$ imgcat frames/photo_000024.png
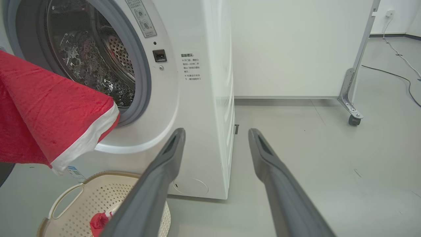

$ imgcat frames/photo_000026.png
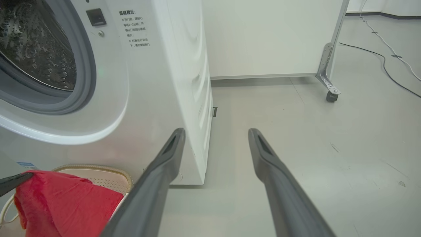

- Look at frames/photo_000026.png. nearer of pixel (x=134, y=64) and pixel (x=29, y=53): Pixel (x=134, y=64).
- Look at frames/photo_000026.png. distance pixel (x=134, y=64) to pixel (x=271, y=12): 62.3 cm.
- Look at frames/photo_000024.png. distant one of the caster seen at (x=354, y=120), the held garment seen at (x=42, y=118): The caster.
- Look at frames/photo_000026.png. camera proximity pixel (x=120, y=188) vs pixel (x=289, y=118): Pixel (x=120, y=188).
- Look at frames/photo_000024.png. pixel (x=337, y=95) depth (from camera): 73.2 cm.
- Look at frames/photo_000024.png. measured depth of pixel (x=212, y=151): 32.3 cm.
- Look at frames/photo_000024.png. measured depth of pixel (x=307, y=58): 66.9 cm.
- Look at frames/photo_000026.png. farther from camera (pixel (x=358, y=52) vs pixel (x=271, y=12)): Pixel (x=358, y=52).
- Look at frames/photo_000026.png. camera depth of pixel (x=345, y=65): 88.7 cm.
